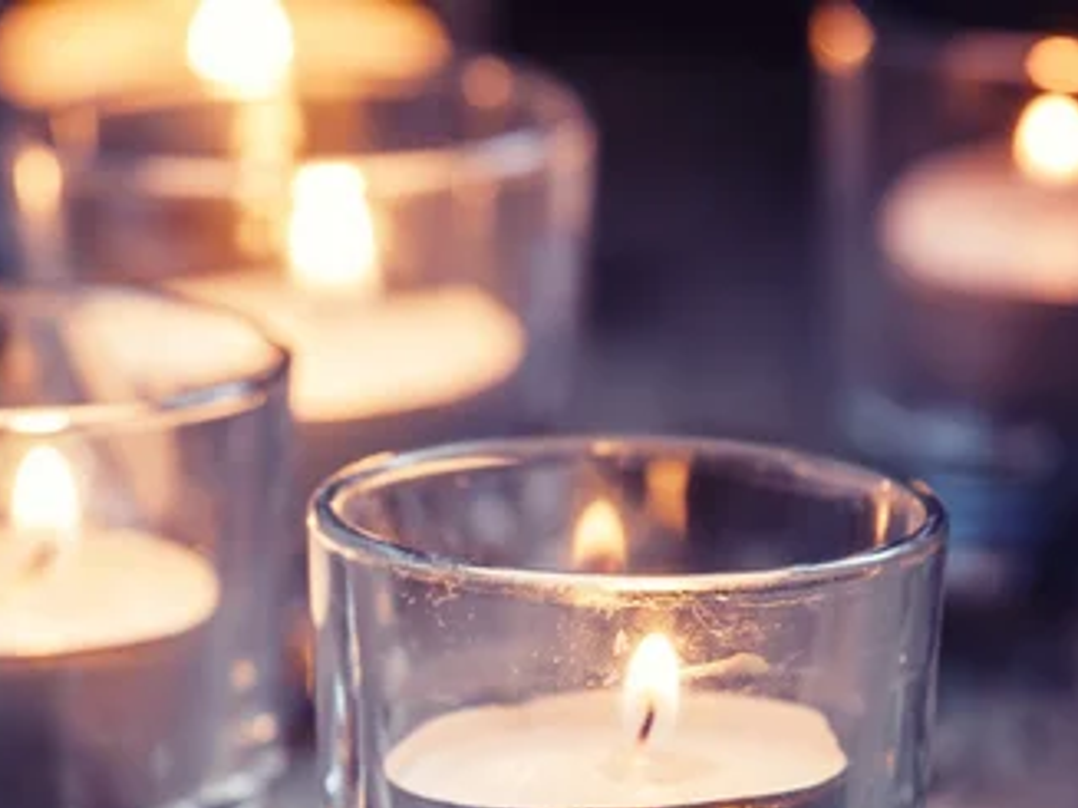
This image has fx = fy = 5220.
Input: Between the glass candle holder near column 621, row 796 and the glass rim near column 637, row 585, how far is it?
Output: 1.8 centimeters
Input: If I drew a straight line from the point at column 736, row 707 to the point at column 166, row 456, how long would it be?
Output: 6.5 centimeters
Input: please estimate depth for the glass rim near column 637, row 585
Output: 41.8 centimeters
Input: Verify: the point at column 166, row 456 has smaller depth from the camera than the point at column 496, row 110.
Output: yes
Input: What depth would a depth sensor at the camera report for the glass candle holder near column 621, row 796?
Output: 42.2 centimeters
